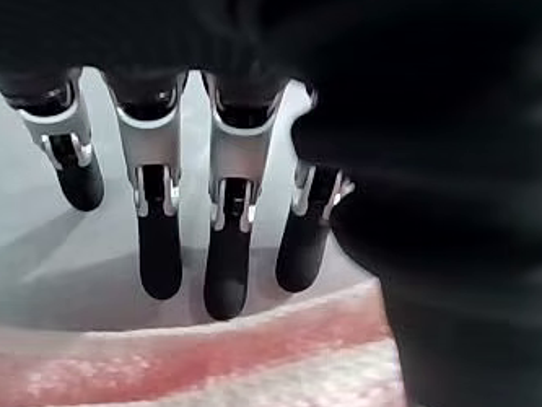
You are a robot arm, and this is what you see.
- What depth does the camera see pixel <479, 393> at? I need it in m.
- 0.07 meters
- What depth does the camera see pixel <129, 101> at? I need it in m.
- 0.13 meters
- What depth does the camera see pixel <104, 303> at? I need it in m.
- 0.20 meters
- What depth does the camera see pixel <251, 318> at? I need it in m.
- 0.16 meters
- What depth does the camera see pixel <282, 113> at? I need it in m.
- 0.19 meters
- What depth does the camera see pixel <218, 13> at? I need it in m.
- 0.07 meters
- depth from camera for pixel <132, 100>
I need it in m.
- 0.13 meters
